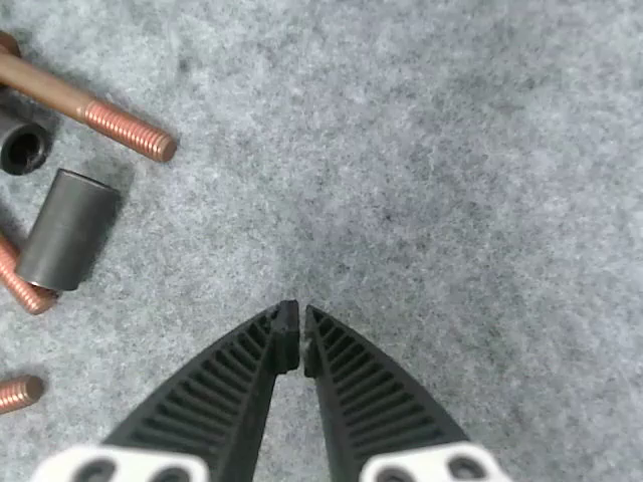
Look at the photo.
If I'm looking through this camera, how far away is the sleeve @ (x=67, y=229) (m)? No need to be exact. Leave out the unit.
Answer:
0.13
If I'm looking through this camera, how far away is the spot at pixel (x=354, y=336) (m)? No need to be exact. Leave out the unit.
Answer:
0.11
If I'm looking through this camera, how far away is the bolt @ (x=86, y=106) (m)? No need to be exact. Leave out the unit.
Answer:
0.14
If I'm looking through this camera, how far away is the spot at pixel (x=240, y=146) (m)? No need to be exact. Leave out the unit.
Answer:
0.14
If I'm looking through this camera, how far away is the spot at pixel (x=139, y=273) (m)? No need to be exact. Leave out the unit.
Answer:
0.14
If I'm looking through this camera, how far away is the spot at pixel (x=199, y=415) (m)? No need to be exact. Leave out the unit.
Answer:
0.09
